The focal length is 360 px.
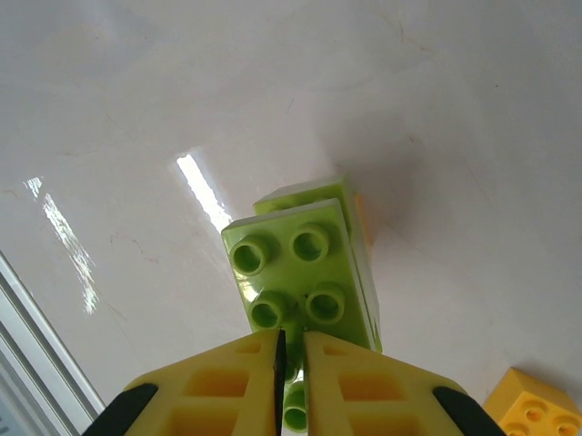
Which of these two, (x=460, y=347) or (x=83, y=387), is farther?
(x=83, y=387)

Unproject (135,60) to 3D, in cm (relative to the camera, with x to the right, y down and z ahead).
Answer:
(-8.7, -8.9, 20.1)

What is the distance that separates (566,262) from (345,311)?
0.492ft

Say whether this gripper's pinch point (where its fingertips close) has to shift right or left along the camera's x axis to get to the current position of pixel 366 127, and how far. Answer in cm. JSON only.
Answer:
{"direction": "right", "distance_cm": 3.8}

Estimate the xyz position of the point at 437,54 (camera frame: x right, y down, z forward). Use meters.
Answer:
(0.070, -0.077, 0.168)

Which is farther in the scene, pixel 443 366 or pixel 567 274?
pixel 443 366

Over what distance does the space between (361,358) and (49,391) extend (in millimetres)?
312

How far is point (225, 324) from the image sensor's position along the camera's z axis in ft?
0.75

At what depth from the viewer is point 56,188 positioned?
233 mm

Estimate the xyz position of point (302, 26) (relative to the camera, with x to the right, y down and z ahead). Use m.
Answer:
(0.007, -0.096, 0.178)

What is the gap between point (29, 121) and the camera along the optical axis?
0.741 ft

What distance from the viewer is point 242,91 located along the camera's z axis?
192mm

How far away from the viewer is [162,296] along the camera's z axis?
0.23m

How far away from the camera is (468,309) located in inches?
7.59

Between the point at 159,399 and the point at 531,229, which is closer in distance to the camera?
the point at 159,399

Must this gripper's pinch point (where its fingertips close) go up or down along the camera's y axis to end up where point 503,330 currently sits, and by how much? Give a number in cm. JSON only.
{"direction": "down", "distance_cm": 2.7}

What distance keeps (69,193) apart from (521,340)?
284 mm

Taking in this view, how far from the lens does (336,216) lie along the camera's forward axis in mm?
87

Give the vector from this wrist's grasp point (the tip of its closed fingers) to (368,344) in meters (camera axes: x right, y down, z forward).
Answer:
(0.020, 0.000, 0.002)

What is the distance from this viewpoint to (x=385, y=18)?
0.17 metres

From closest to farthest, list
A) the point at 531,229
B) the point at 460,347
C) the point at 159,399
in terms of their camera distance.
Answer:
the point at 159,399 < the point at 531,229 < the point at 460,347

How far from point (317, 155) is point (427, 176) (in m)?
0.06

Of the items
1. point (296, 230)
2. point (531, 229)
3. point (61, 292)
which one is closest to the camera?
point (296, 230)

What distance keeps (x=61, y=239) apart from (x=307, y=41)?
0.20 meters

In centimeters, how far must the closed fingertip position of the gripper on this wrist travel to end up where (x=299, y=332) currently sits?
0.4

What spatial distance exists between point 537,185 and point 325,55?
12.2cm

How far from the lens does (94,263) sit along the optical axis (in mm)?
241
